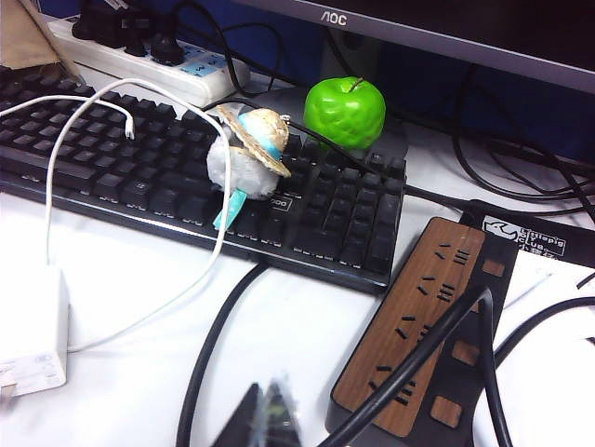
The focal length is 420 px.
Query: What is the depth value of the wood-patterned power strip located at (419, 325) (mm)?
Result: The camera is 265 mm from the wood-patterned power strip located at (419, 325).
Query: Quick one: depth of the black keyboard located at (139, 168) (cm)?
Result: Approximately 35 cm.
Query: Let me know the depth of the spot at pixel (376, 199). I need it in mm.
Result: It's about 345 mm away.
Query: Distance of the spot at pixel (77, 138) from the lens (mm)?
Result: The spot at pixel (77, 138) sits about 366 mm away.
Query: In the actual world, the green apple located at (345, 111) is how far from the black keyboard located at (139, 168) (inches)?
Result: I'd say 7 in.
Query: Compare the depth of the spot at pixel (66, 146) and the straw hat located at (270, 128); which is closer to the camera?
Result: The straw hat located at (270, 128) is nearer.
